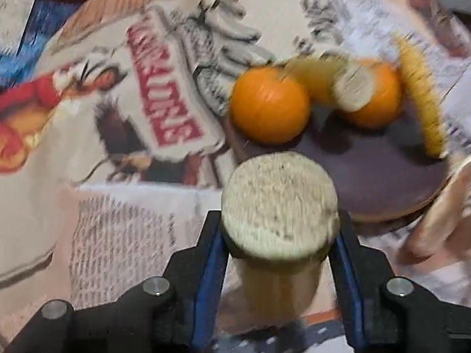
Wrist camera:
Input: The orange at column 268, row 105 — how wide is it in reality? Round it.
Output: 6 cm wide.
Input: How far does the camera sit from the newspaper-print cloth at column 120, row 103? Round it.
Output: Depth: 26 cm.
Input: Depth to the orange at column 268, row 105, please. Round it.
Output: 25 cm.
